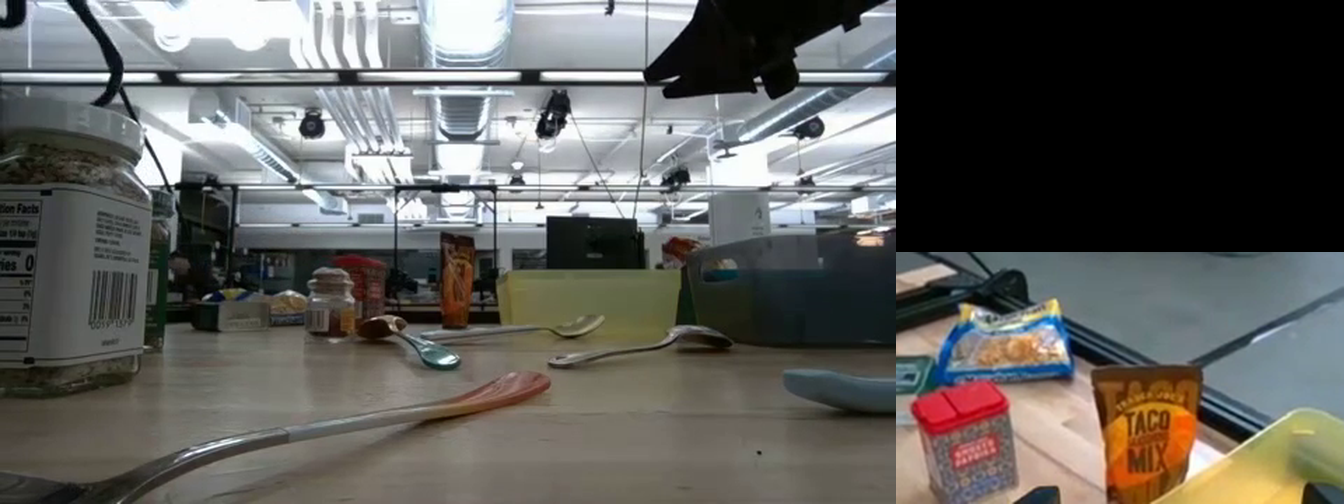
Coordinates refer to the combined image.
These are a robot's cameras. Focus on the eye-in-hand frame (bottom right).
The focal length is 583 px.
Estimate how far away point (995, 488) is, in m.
0.47
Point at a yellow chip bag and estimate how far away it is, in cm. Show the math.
Position in the image: (1002, 345)
Edge pixels: (941, 346), (1071, 337)
Apparent size = √((1071 - 941)² + (346 - 337)²) = 130 px
Actual size ≈ 13.9 cm
Depth = focal length × actual size / apparent size = 583 × 13.9 / 130 = 62.3 cm
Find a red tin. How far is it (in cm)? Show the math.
Position in the image: (966, 446)
Edge pixels: (954, 386), (983, 497)
Apparent size = √((983 - 954)² + (497 - 386)²) = 115 px
Actual size ≈ 9.0 cm
Depth = focal length × actual size / apparent size = 583 × 9.0 / 115 = 45.6 cm
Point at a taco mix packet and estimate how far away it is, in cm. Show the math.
Position in the image: (1146, 435)
Edge pixels: (1102, 439), (1194, 436)
Apparent size = √((1194 - 1102)² + (439 - 436)²) = 92 px
Actual size ≈ 6.9 cm
Depth = focal length × actual size / apparent size = 583 × 6.9 / 92 = 43.7 cm
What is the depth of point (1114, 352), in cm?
63.3
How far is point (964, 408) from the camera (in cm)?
42.6
